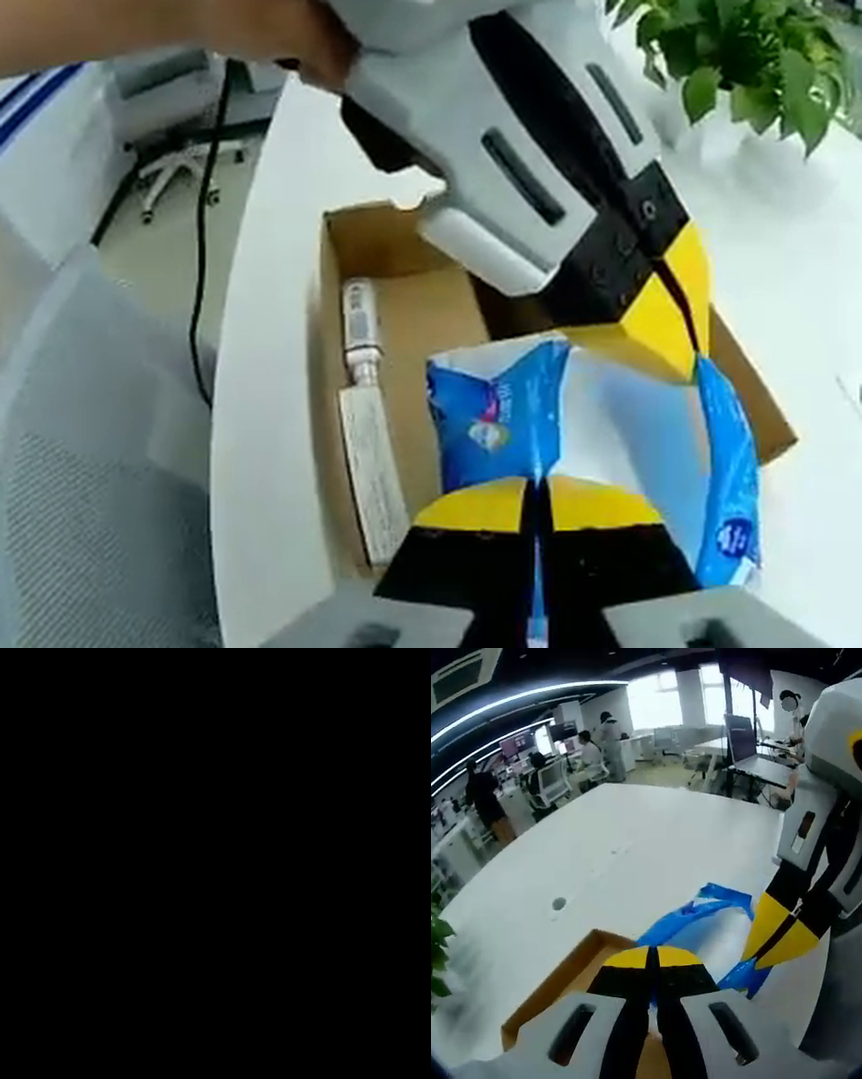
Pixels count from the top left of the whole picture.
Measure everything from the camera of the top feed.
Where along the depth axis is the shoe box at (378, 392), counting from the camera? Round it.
31 cm.
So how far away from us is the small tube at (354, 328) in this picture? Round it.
39 cm.
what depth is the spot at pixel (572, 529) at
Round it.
8 cm.
